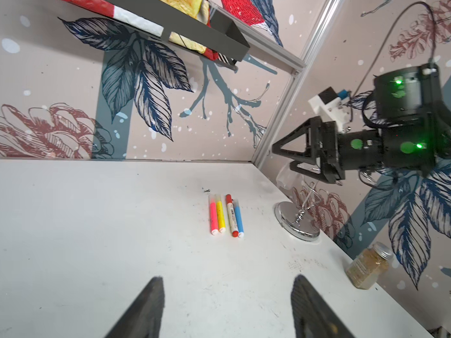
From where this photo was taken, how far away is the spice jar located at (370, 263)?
Approx. 0.530 meters.
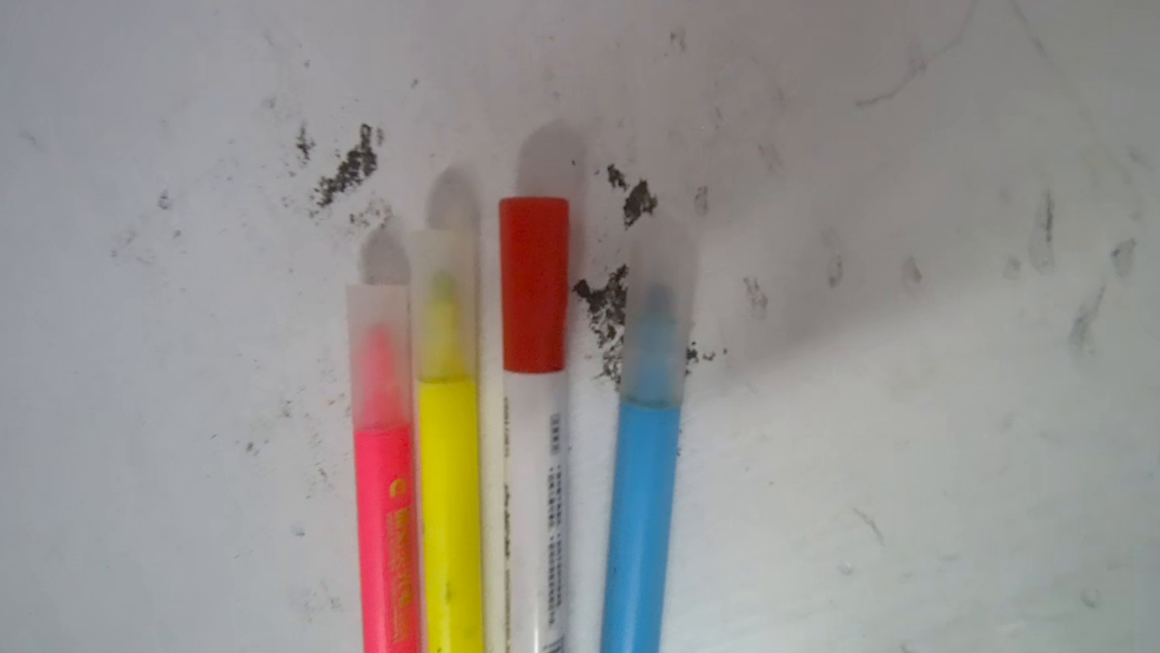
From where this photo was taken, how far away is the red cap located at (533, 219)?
Approx. 0.128 meters.
